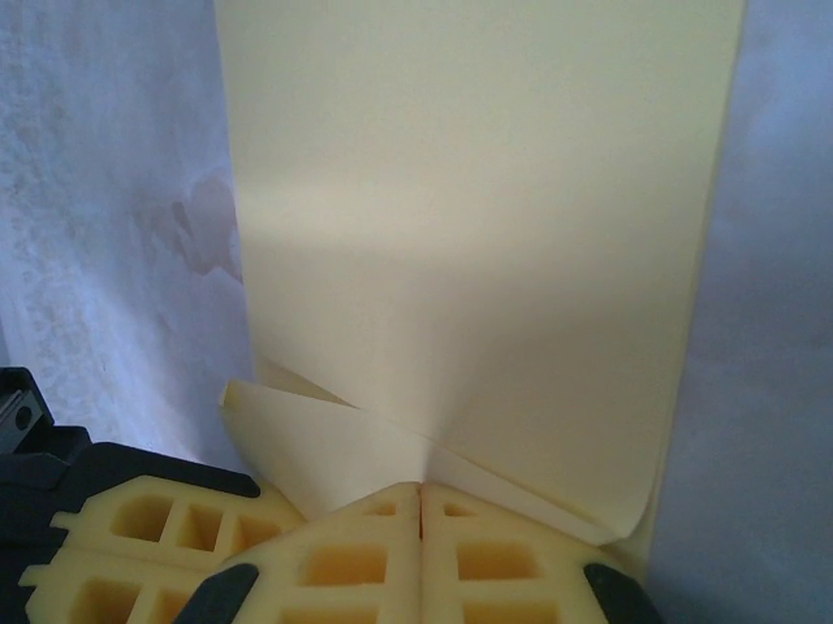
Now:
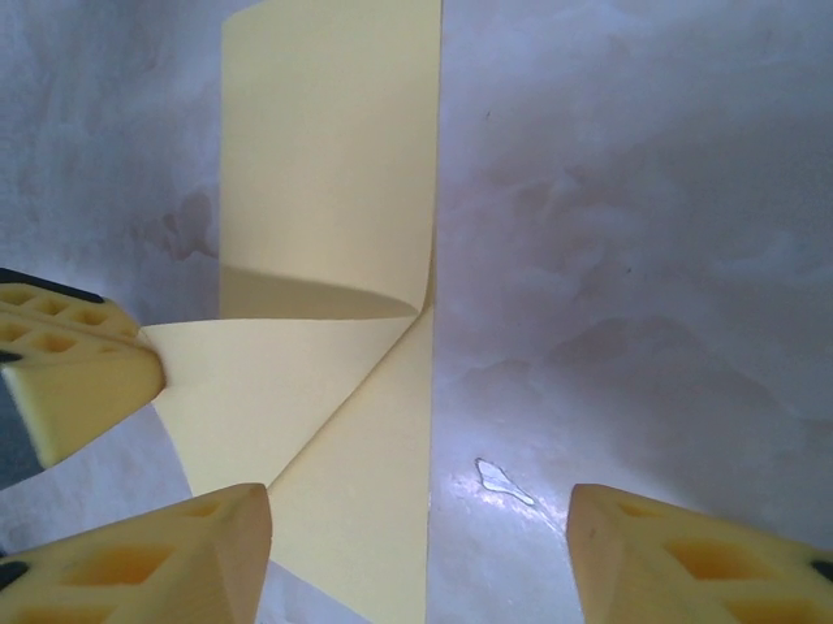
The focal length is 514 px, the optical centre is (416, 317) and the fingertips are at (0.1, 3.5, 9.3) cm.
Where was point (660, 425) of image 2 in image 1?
out of view
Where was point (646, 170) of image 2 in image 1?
out of view
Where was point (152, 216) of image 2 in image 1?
[159, 201]
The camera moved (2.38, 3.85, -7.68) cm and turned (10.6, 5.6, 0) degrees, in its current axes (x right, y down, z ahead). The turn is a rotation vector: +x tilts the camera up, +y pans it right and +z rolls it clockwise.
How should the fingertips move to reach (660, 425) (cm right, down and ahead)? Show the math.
Match in image 1: out of view, so can't triangulate
Depth ≈ 10.1 cm
Right of the camera = (x - centre x) * depth / focal length = (660 - 416) * 10.1 / 514 = 4.8 cm
Down from the camera = (y - centre y) * depth / focal length = (425 - 317) * 10.1 / 514 = 2.1 cm
Offset = (right, down, depth) - fingertips = (4.8, 2.1, 10.1) - (0.1, 3.5, 9.3) = (4.7, -1.4, 0.8) cm
Would closing now pinch that exact spot? maybe
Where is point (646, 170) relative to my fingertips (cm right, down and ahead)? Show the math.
Match in image 1: out of view, so can't triangulate
Depth ≈ 9.9 cm
Right of the camera = (x - centre x) * depth / focal length = (646 - 416) * 9.9 / 514 = 4.4 cm
Down from the camera = (y - centre y) * depth / focal length = (170 - 317) * 9.9 / 514 = -2.8 cm
Offset = (right, down, depth) - fingertips = (4.4, -2.8, 9.9) - (0.1, 3.5, 9.3) = (4.3, -6.3, 0.6) cm
Would closing now pinch that exact spot? no
